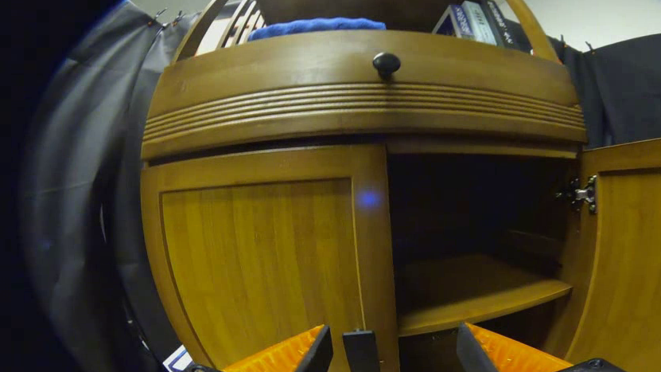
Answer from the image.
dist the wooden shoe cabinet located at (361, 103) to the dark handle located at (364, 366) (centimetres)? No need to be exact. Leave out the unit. 29
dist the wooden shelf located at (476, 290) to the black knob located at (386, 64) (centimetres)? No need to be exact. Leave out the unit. 34
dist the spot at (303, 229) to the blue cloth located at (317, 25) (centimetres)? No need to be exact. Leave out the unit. 27
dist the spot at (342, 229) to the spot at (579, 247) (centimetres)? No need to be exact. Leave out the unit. 31
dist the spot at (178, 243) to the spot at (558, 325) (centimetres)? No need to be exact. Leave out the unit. 54
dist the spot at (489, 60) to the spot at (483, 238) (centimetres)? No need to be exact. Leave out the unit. 43
